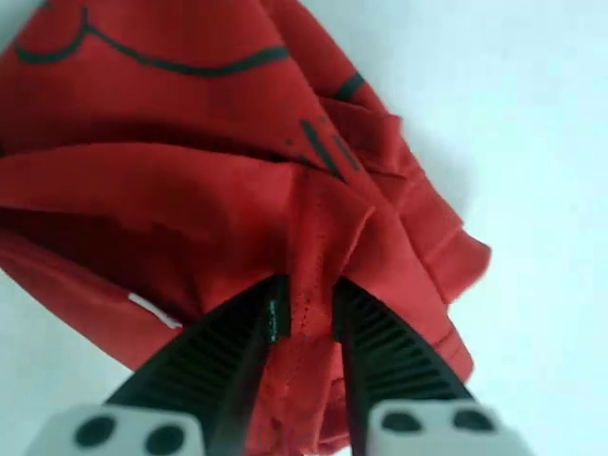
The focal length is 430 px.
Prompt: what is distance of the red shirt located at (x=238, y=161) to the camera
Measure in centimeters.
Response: approximately 12.8 cm

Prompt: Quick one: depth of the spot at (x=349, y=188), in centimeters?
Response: approximately 13.0 cm

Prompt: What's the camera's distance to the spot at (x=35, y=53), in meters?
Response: approximately 0.119 m

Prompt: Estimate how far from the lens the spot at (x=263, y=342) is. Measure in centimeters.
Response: approximately 11.4 cm

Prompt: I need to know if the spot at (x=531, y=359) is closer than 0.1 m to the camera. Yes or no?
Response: no

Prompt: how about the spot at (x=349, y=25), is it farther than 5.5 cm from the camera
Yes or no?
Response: yes

